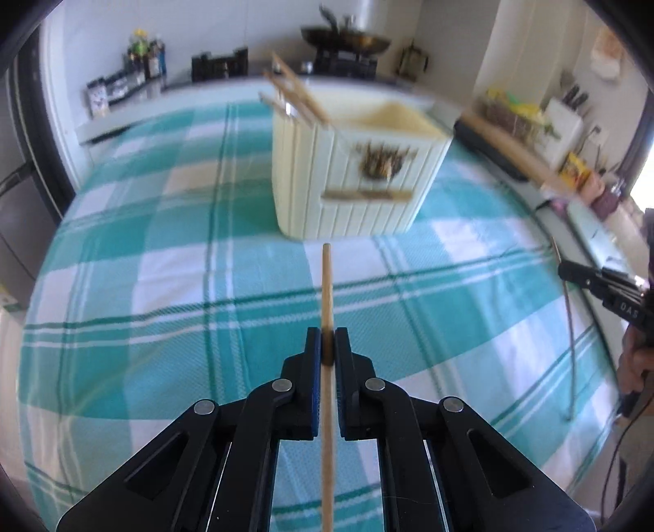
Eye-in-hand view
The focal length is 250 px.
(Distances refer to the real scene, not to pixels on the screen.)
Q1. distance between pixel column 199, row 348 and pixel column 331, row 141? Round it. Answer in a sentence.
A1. The distance from pixel column 199, row 348 to pixel column 331, row 141 is 7 inches.

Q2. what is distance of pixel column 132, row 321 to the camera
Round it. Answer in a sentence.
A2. The distance between the camera and pixel column 132, row 321 comes out to 7 inches.

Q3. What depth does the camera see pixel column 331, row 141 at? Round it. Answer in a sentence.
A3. In camera coordinates, pixel column 331, row 141 has a depth of 7 inches.

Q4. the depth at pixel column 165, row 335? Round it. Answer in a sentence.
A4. The camera sees pixel column 165, row 335 at a depth of 7 inches.

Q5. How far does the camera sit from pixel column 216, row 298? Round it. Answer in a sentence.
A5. Along the camera's viewing axis, pixel column 216, row 298 is 8 inches out.

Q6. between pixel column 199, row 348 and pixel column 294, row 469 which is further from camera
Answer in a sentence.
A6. Between pixel column 199, row 348 and pixel column 294, row 469, the greater distance from the camera belongs to pixel column 199, row 348.

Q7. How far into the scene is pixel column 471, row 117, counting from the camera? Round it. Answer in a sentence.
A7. The depth of pixel column 471, row 117 is 20 inches.

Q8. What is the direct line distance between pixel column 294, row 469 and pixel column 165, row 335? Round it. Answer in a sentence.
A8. A straight line from pixel column 294, row 469 to pixel column 165, row 335 would be 6 inches long.

